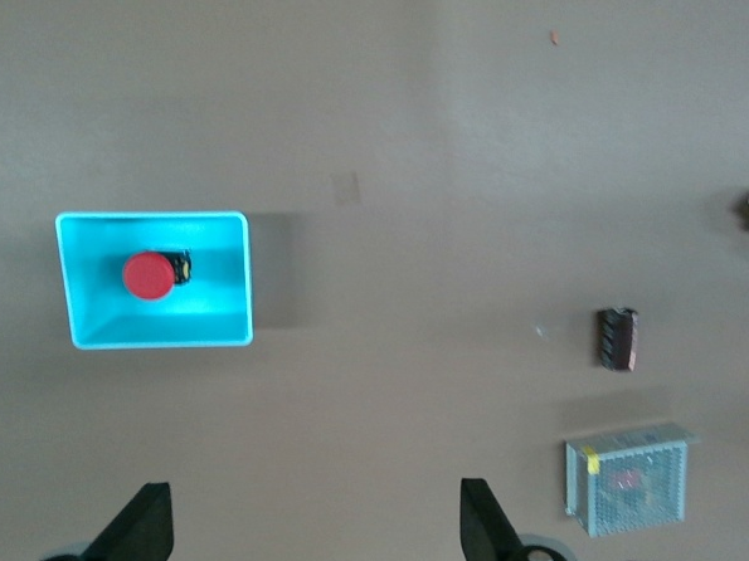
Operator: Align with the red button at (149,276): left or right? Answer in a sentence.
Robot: The side of the gripper that the red button at (149,276) is on is the left.
